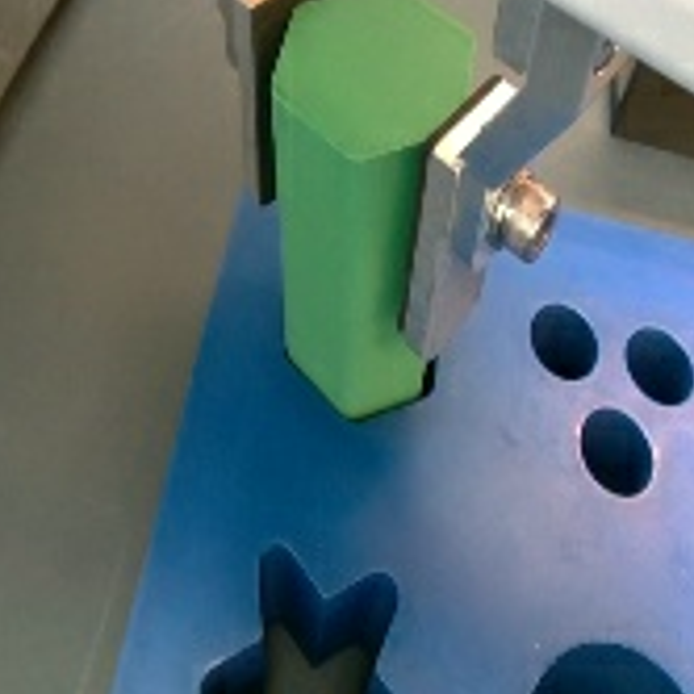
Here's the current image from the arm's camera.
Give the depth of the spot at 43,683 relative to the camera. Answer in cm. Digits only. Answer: 17.7
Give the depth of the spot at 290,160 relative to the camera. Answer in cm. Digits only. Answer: 13.0
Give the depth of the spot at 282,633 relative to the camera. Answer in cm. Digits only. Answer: 18.4
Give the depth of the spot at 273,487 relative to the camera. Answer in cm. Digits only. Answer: 15.4
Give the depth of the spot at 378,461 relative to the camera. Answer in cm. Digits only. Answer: 16.0
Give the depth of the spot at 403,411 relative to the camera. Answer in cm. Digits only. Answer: 16.6
